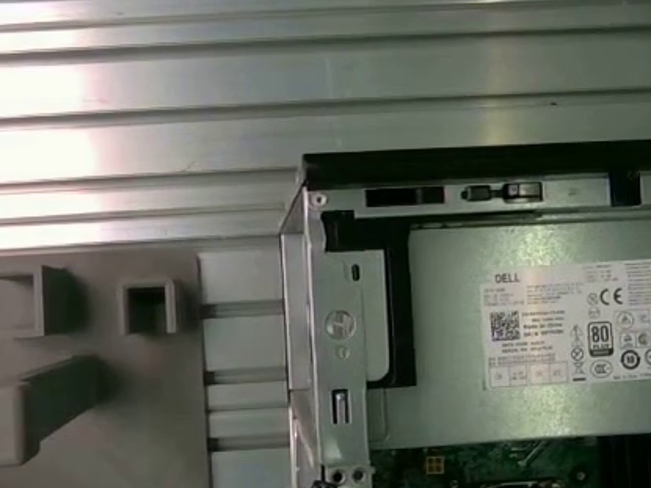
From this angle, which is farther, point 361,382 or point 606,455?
point 606,455

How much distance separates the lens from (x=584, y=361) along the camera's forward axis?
226 millimetres

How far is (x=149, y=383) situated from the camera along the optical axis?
1.158 ft

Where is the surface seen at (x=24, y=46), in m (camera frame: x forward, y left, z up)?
(0.367, 0.183, 0.121)

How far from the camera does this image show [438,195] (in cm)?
21.5

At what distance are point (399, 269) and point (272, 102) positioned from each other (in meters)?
0.204

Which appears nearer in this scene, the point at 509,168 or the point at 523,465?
the point at 509,168

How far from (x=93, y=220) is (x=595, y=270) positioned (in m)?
0.270

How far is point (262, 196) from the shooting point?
37.6cm

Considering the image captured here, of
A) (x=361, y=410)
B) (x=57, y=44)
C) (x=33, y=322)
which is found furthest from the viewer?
(x=57, y=44)

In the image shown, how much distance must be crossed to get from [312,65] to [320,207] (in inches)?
7.96

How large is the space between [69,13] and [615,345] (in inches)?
13.56

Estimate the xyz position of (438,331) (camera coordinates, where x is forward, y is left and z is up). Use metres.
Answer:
(0.220, -0.039, -0.031)

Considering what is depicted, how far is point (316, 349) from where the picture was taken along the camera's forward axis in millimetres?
202

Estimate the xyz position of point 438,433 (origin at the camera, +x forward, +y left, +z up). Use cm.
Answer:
(21.8, -3.9, -6.6)

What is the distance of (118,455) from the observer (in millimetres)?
347

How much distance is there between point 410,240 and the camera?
22.1 centimetres

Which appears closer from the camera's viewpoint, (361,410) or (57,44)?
(361,410)

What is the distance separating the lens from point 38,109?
0.365 meters

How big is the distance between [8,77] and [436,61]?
0.262 metres

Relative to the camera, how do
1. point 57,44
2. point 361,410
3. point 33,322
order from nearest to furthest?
point 361,410 → point 33,322 → point 57,44

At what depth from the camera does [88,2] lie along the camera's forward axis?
374 mm

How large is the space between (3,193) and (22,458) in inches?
7.89
